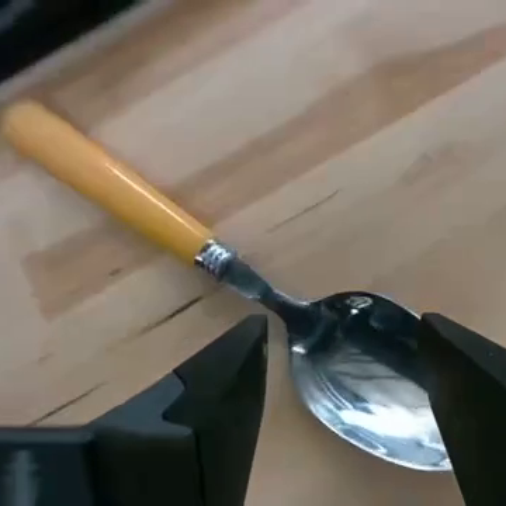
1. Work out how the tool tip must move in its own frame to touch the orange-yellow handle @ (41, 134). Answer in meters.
left 0.101 meters; up 0.042 meters; forward 0.062 meters
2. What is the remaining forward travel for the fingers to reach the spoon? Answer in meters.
around 0.020 meters
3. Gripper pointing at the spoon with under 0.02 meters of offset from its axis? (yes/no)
yes
